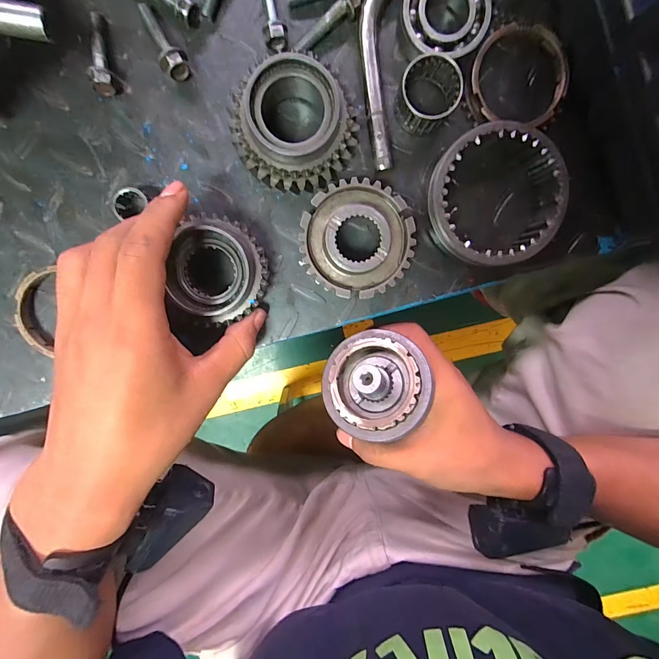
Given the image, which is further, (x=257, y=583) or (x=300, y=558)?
(x=300, y=558)

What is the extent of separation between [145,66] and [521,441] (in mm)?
340

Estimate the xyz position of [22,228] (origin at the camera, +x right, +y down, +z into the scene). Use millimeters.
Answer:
(-193, -64, 221)

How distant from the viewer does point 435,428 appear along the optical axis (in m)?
0.23

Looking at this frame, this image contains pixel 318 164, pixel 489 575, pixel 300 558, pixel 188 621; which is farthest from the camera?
pixel 300 558

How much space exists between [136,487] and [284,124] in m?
0.22

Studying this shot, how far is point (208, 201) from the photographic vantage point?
0.22m

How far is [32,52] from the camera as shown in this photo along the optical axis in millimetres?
209

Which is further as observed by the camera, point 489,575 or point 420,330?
point 489,575

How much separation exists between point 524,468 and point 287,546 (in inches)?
10.00

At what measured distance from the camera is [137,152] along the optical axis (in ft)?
0.72

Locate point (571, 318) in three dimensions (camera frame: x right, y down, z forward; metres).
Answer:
(0.189, -0.009, 0.275)

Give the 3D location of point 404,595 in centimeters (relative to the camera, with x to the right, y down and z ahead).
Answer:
(6.1, 21.7, 28.6)

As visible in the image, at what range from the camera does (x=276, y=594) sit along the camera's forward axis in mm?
354

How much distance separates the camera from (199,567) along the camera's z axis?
0.31 metres

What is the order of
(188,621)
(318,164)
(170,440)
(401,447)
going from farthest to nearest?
(188,621) > (401,447) > (318,164) > (170,440)

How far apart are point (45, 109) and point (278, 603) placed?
449mm

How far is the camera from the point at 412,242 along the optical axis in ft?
0.69

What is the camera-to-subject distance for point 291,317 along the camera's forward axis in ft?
0.77

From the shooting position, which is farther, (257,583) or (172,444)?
(257,583)

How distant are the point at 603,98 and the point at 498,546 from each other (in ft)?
0.95

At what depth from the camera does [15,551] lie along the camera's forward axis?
0.533 feet

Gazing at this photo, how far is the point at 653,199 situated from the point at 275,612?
0.45m
